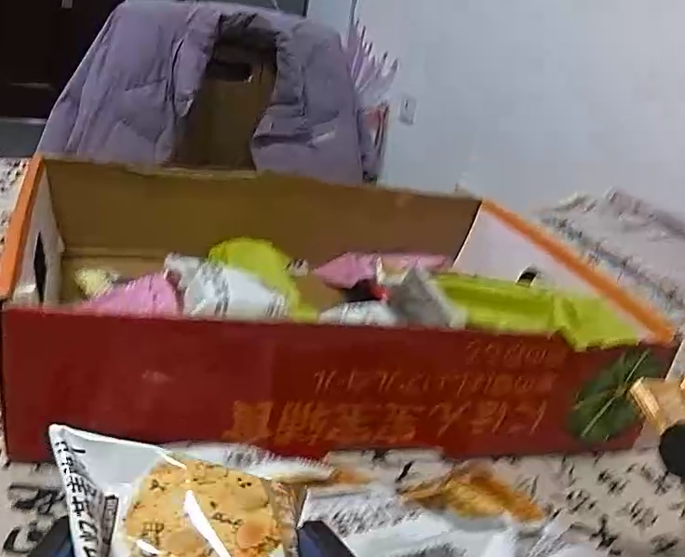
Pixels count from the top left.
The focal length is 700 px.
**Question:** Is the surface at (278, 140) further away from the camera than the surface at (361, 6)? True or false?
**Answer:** False

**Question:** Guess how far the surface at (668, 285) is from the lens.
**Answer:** Depth: 2.3 ft.

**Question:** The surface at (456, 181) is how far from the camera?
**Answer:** It's 6.0 ft away.

